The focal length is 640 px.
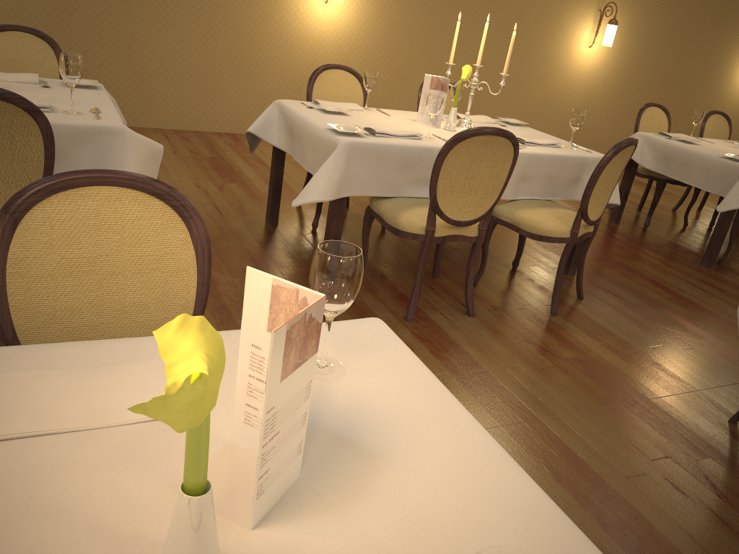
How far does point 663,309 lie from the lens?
3730 millimetres

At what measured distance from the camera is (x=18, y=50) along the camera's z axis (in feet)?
11.0

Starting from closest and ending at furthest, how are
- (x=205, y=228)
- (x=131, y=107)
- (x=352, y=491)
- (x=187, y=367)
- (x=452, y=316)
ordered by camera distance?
1. (x=187, y=367)
2. (x=352, y=491)
3. (x=205, y=228)
4. (x=452, y=316)
5. (x=131, y=107)

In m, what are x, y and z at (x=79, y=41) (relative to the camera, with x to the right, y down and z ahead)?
(-2.40, -1.95, 5.29)

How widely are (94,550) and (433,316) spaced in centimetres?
252

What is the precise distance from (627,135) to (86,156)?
7.56 m

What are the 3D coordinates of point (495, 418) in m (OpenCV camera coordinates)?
(0.48, 0.53, 2.42)

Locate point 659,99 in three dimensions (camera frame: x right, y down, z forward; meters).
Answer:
(3.80, -2.32, 8.38)

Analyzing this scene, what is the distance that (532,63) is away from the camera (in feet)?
23.9

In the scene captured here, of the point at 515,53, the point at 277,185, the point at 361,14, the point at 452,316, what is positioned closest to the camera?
the point at 452,316

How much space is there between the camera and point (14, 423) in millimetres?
852

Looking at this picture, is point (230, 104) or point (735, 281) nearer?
point (735, 281)

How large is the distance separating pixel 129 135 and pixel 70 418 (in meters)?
1.89

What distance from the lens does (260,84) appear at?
6.07 metres

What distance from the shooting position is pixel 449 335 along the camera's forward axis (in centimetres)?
299

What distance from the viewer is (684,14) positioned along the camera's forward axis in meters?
7.95

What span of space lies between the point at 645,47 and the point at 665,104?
930 millimetres

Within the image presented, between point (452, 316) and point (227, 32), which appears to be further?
point (227, 32)

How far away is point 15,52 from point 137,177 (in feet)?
8.56

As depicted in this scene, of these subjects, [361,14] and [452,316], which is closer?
[452,316]

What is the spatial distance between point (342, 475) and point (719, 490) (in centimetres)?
191

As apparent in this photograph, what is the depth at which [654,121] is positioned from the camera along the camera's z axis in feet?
18.1

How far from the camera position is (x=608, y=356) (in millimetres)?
3046
